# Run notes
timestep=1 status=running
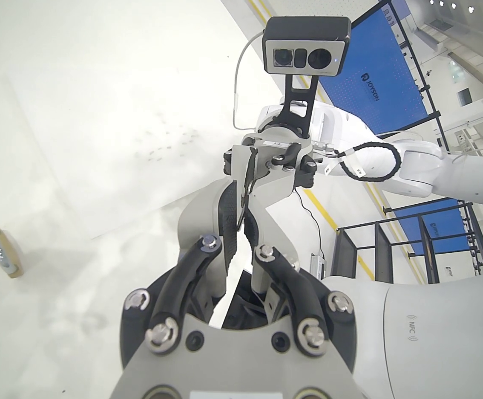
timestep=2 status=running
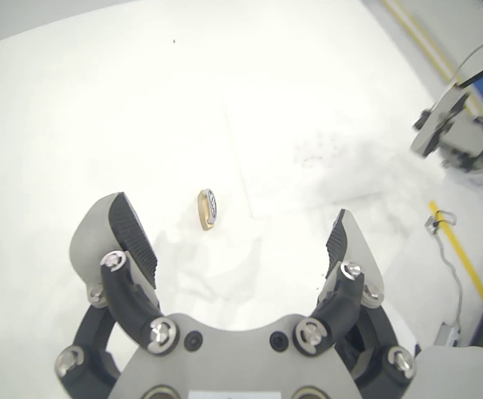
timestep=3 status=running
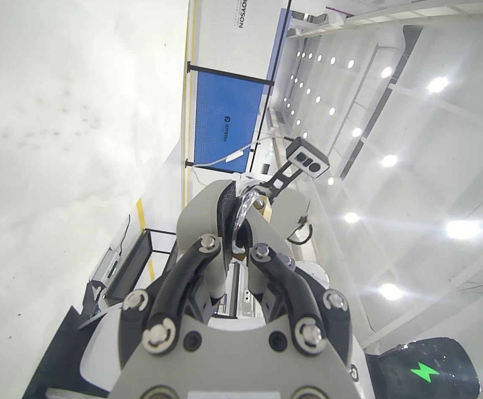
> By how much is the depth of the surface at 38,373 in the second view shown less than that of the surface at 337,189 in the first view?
252.8 cm
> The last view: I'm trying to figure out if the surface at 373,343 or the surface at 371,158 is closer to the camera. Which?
the surface at 373,343
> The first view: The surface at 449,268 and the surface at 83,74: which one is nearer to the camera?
the surface at 83,74
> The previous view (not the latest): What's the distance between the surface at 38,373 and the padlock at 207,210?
about 23.5 cm
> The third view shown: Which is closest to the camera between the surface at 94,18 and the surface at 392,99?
the surface at 94,18
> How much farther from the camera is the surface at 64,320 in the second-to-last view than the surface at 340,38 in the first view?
4.3 cm
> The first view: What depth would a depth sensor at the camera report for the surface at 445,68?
about 292.1 cm
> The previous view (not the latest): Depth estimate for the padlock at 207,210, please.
about 22.4 cm
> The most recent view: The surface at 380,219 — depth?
about 731.8 cm
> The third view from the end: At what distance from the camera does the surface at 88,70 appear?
about 24.6 cm
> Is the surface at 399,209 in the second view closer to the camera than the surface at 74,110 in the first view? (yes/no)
no
